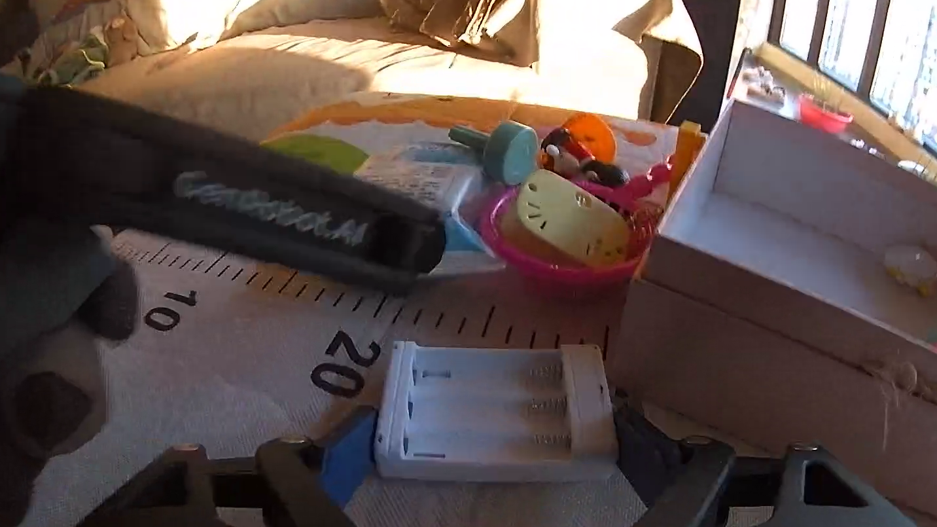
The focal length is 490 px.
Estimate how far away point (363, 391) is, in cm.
17.8
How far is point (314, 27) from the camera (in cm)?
114.3
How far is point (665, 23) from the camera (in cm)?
71.0
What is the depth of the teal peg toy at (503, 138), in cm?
22.6
